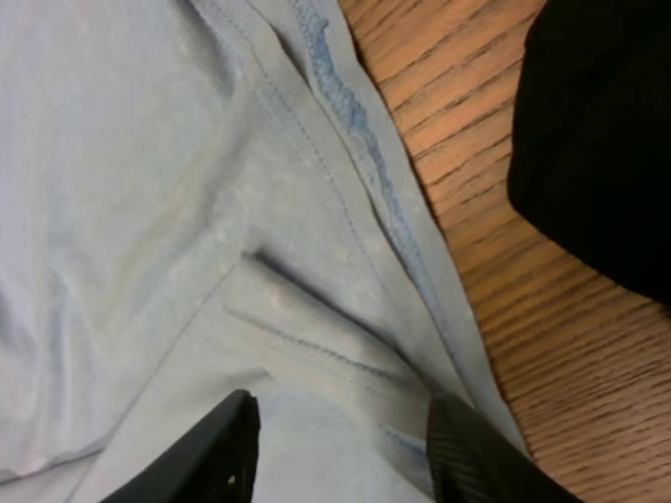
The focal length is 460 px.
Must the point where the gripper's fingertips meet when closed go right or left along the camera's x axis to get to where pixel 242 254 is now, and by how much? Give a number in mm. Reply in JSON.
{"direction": "left", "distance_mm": 37}

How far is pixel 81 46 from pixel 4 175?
78mm

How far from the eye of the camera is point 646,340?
5.15 inches

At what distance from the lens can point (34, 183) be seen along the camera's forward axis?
0.21 m

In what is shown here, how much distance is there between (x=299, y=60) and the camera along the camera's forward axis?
0.15 meters

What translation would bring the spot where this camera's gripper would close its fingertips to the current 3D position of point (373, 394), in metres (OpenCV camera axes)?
(0.013, 0.018, 0.070)

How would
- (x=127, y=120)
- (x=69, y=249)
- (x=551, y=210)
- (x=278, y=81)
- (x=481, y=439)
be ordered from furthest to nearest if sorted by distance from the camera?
(x=69, y=249), (x=127, y=120), (x=278, y=81), (x=551, y=210), (x=481, y=439)

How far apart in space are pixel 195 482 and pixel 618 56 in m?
0.13

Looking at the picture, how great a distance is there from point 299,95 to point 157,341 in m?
0.12

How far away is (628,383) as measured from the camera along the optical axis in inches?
5.32

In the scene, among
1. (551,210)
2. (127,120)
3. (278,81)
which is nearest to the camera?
(551,210)

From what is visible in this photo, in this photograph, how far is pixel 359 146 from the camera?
0.15 m

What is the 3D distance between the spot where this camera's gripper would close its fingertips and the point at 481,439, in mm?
34

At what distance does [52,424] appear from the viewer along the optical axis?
0.785 ft

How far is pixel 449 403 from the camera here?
0.278ft

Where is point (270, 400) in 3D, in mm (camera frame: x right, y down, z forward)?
(-26, 61, 185)

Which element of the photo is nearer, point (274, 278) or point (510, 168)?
point (510, 168)

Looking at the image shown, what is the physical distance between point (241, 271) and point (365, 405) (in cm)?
6.9

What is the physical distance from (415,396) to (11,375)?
0.722ft

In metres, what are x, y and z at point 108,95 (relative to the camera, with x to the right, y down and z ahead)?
(-0.092, -0.064, 0.185)

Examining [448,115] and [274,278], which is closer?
[448,115]

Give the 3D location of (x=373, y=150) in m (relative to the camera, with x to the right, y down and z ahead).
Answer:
(0.013, -0.033, 0.149)

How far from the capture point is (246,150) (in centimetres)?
16.7

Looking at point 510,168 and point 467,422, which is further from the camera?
point 510,168

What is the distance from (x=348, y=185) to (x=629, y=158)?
0.269 feet

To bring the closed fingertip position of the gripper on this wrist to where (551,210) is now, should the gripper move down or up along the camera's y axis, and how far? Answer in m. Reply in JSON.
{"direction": "up", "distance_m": 0.046}

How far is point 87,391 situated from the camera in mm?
224
